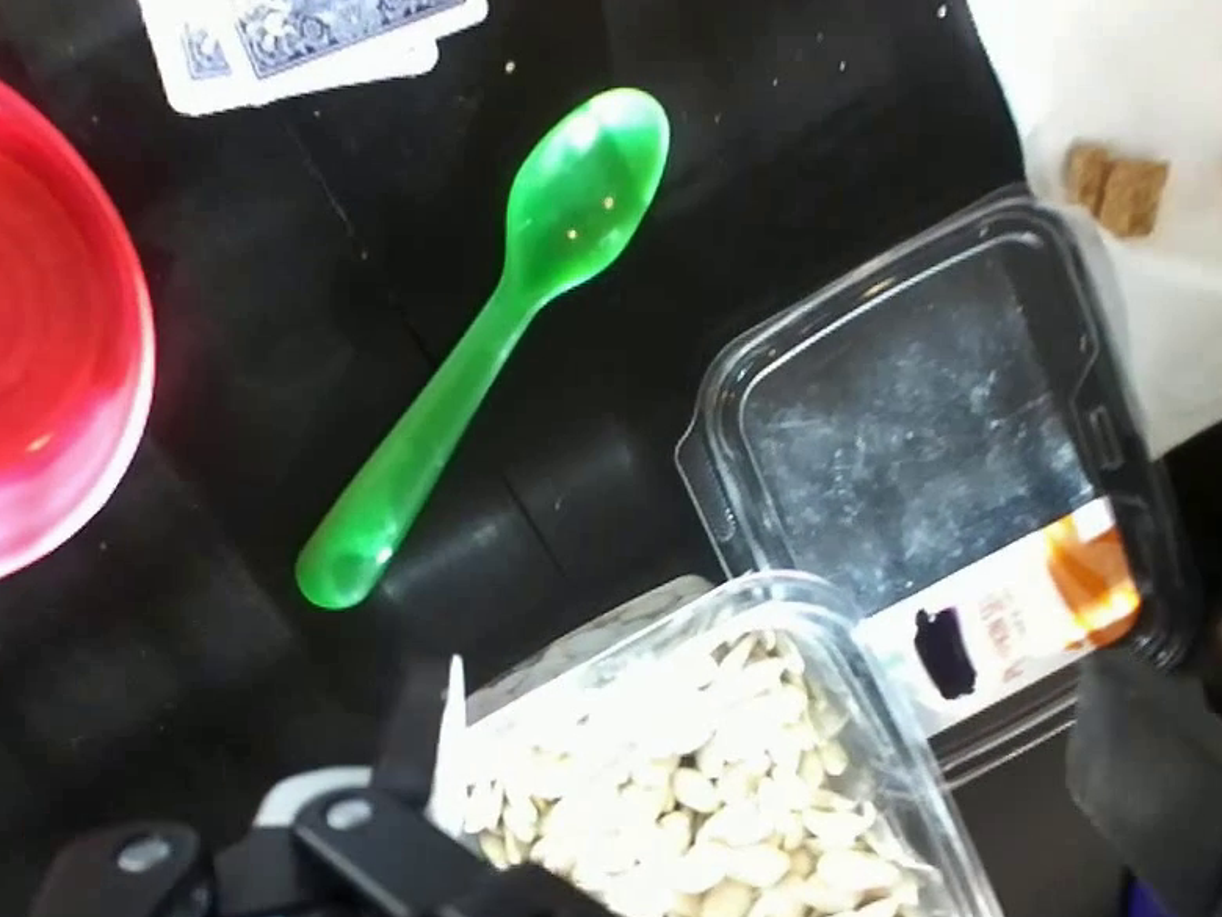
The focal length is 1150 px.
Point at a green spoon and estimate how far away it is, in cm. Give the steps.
Pixel: (488, 340)
Endpoints: (346, 609), (640, 89)
Apparent span = √((640 − 346)² + (609 − 89)²) = 597 px
Actual span ≈ 16.1 cm
Depth = focal length × actual span ÷ apparent span = 1150 × 16.1 ÷ 597 = 31.0 cm
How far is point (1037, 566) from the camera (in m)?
0.367
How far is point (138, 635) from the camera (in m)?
0.325
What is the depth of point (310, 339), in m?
0.305
